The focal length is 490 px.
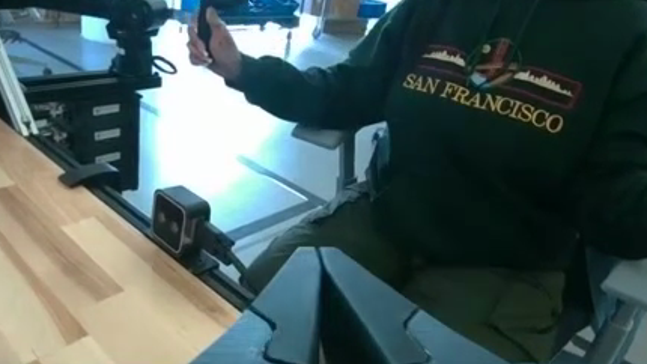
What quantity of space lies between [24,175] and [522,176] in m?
0.636

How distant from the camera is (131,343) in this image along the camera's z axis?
0.327 metres

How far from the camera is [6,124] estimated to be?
618 mm

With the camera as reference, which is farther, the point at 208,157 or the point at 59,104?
the point at 208,157

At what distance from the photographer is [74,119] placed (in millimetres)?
749

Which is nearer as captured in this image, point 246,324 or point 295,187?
point 246,324

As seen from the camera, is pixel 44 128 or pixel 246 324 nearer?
pixel 246 324

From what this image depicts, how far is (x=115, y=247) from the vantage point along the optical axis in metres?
0.421

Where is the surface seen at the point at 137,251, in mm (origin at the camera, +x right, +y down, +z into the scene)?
(-166, 62, 420)

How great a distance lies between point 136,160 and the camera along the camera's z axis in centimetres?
86.4

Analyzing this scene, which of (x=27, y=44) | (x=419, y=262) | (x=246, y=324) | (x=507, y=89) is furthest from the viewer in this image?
(x=27, y=44)

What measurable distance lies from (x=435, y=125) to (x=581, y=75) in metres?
0.195

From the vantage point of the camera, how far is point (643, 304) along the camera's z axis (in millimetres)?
620

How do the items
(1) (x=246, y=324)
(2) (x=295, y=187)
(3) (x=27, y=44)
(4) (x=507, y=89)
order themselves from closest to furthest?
(1) (x=246, y=324), (4) (x=507, y=89), (2) (x=295, y=187), (3) (x=27, y=44)

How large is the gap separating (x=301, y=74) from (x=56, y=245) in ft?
1.737

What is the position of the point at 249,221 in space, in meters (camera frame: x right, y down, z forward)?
(-0.337, 0.178, 2.159)

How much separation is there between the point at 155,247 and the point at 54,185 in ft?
0.526

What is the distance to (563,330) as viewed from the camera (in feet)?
2.659

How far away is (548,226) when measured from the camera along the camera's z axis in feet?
2.451

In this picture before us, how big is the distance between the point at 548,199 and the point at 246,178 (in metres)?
1.973

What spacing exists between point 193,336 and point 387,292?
297 millimetres

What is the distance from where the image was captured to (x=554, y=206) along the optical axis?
73.3 centimetres

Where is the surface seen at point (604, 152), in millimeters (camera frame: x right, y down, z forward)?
(364, -38, 671)
